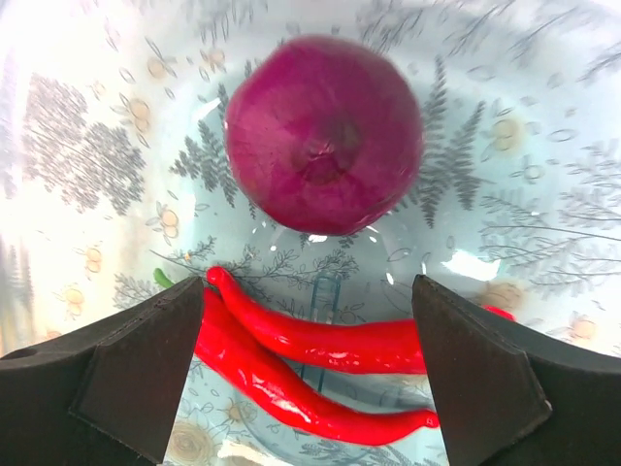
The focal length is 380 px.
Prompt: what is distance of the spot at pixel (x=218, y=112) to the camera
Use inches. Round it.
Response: About 8 in from the camera.

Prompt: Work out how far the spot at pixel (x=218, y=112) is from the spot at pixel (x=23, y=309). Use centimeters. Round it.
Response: Best guess: 20 cm.

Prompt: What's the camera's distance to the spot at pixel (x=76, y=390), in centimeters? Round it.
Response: Somewhere near 7 cm.

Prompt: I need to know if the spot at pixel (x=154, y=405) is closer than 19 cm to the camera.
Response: yep

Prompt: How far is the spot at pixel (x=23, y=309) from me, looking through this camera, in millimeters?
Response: That's 259 mm.

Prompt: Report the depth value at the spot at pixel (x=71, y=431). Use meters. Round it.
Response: The depth is 0.07 m.

